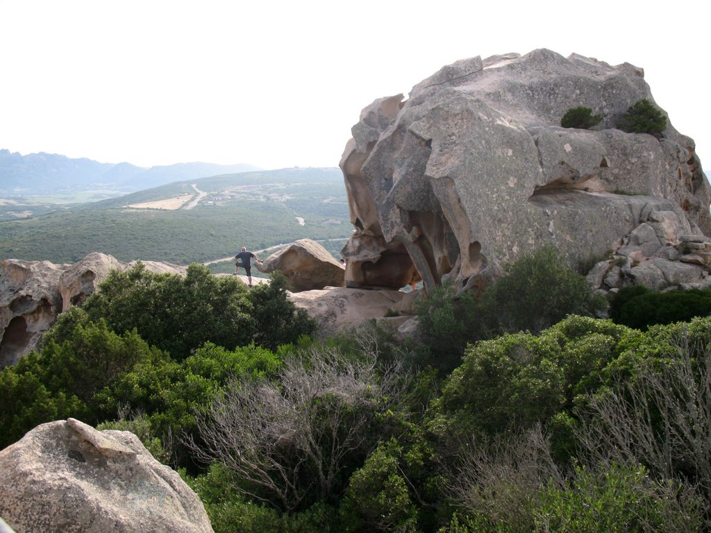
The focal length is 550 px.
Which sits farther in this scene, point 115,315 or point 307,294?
point 307,294

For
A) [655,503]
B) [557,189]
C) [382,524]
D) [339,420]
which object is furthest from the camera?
[557,189]

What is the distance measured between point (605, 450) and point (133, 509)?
6.60m

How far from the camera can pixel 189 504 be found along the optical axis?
7.22m

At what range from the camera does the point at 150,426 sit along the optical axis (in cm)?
1227

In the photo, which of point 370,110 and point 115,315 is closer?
point 115,315

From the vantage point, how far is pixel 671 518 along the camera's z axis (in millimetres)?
6359

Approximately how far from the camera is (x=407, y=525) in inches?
368

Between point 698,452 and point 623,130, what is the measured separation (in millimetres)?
18151

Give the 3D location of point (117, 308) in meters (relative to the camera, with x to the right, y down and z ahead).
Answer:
(-7.89, 1.39, 18.31)

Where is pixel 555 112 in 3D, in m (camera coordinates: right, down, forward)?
(7.96, -6.13, 22.02)

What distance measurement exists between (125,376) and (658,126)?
21453 millimetres

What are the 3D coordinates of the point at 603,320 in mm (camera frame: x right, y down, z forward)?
(5479, 1191, 12219)

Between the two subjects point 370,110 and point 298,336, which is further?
point 370,110

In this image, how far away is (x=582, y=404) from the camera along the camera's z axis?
31.3ft

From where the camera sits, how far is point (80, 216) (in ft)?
261

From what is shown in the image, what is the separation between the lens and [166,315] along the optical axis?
1856cm

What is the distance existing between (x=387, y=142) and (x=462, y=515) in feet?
54.9

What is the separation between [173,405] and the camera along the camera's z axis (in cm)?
1325

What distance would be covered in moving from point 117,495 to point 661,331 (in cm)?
953

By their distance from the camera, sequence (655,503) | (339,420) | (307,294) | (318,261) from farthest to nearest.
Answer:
(318,261), (307,294), (339,420), (655,503)

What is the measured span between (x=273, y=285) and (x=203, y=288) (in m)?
2.71

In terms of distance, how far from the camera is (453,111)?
18.4 metres
